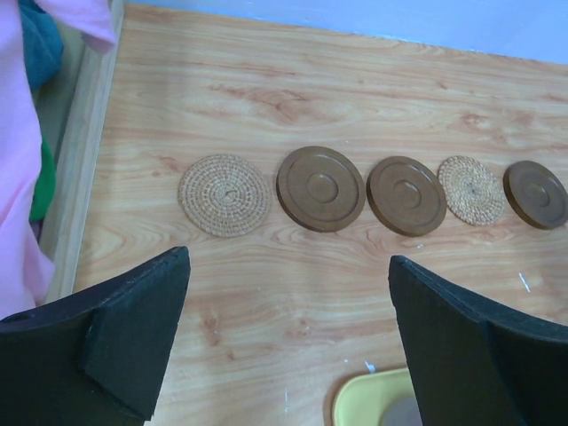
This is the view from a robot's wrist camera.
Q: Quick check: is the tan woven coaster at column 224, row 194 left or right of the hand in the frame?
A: left
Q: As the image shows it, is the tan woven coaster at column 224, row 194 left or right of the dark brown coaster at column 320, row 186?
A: left
